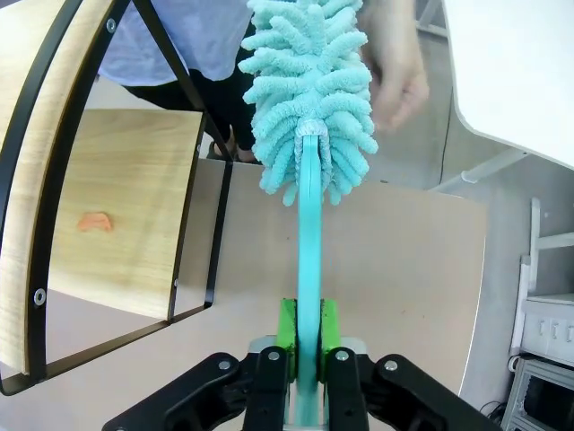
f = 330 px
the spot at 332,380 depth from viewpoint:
9 centimetres
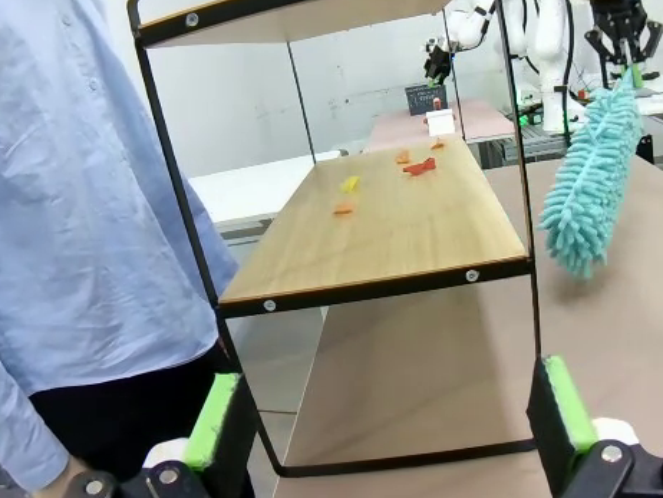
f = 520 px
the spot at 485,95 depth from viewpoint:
301 centimetres
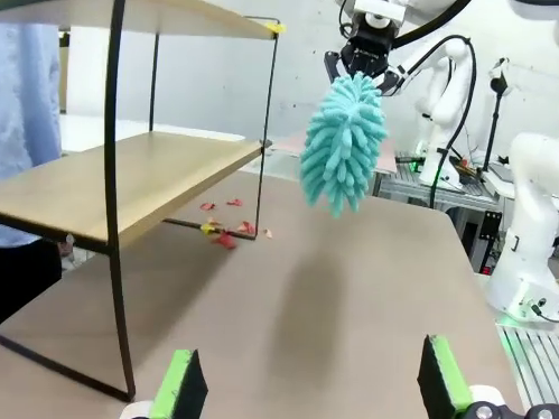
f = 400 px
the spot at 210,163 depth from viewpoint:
48 centimetres
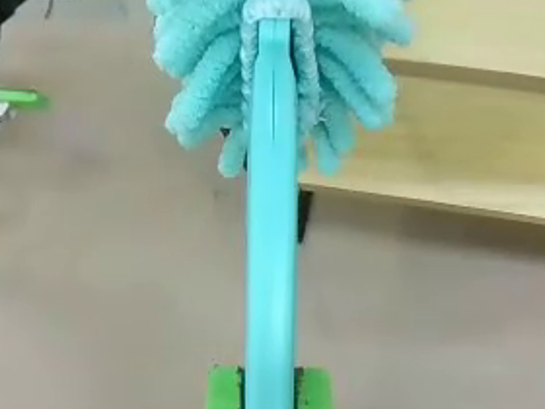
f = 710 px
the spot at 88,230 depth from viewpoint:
69 centimetres
